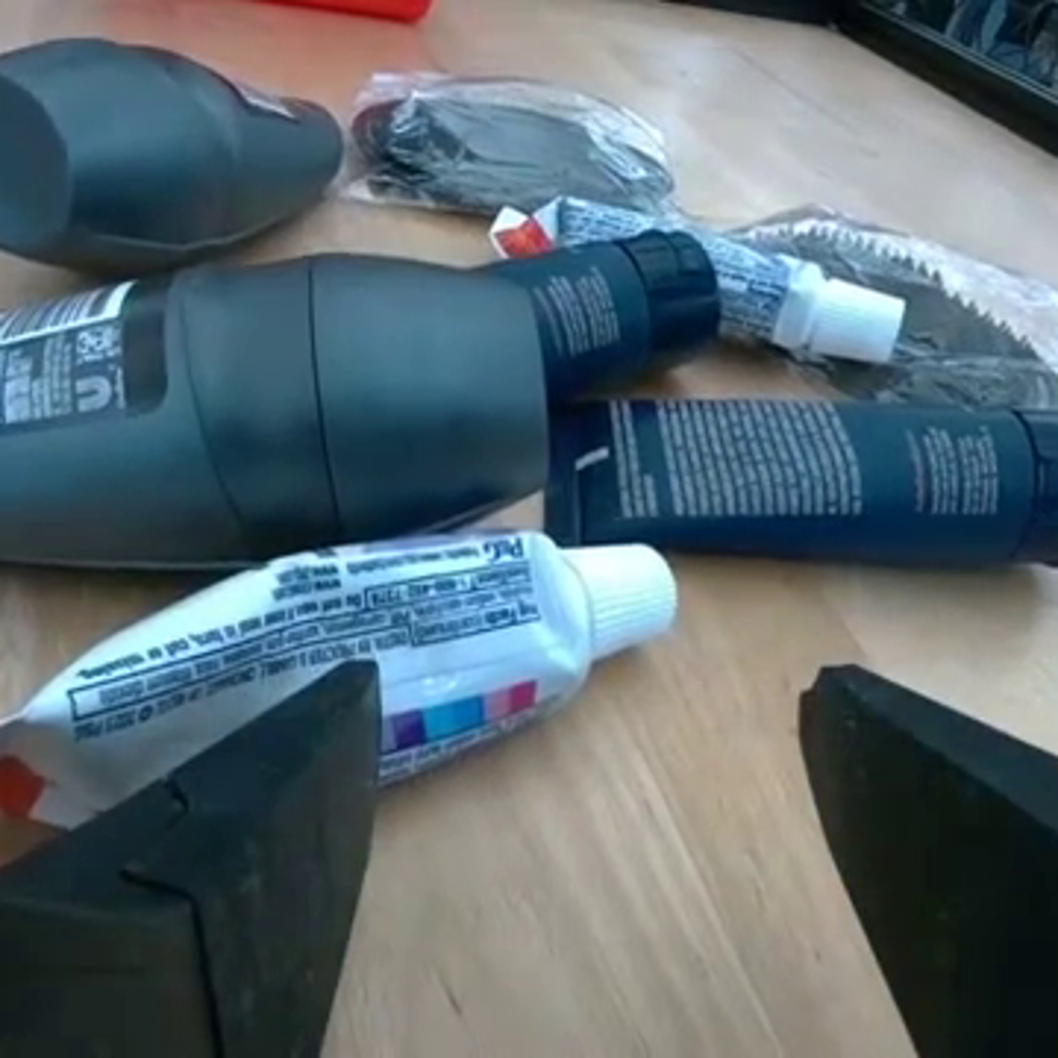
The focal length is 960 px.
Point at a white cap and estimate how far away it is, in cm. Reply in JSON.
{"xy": [624, 571], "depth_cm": 14.2}
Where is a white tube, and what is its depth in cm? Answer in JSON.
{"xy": [480, 615], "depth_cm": 12.2}
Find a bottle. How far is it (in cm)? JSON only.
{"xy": [780, 480], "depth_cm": 17.1}
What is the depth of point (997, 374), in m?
0.243
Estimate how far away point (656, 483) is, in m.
0.171
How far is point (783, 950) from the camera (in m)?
0.124
